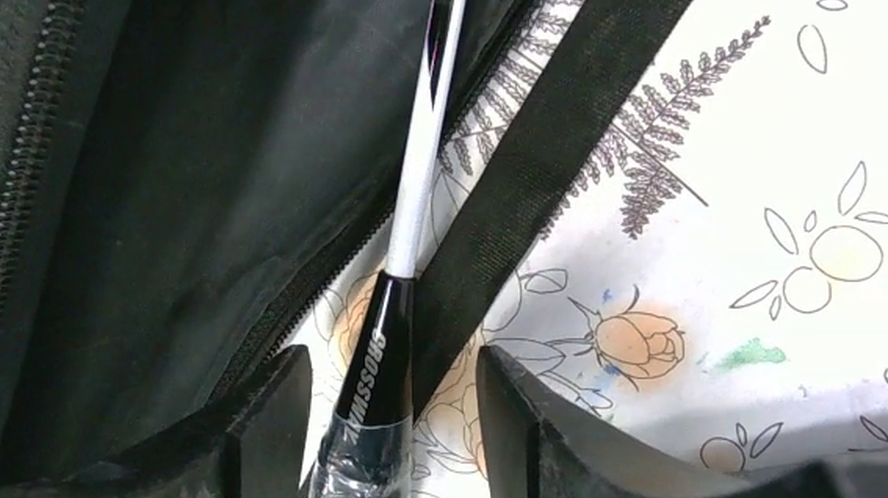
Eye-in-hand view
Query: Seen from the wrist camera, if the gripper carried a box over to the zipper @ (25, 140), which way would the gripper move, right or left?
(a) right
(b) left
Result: b
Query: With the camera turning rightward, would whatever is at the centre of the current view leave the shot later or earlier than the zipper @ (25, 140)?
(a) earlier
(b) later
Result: b
